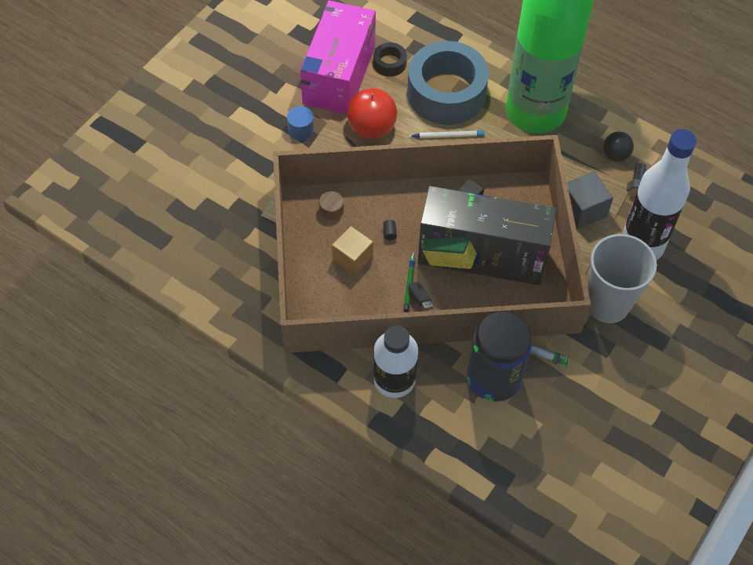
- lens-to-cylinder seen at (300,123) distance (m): 1.61
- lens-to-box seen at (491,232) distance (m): 1.44
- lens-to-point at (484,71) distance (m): 1.64
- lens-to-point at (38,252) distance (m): 2.42
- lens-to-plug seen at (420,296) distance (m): 1.48
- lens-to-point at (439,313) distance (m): 1.41
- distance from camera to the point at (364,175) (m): 1.58
